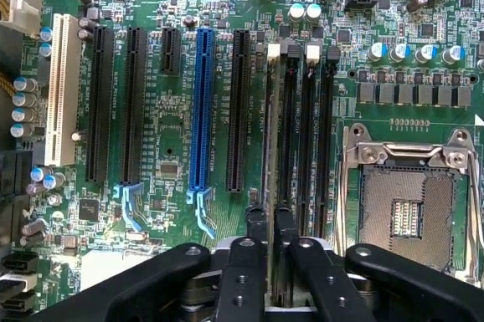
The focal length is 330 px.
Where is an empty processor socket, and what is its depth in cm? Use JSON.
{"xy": [409, 209], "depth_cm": 18.0}
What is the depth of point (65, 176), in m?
0.196
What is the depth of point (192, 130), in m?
0.186
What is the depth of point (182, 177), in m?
0.192
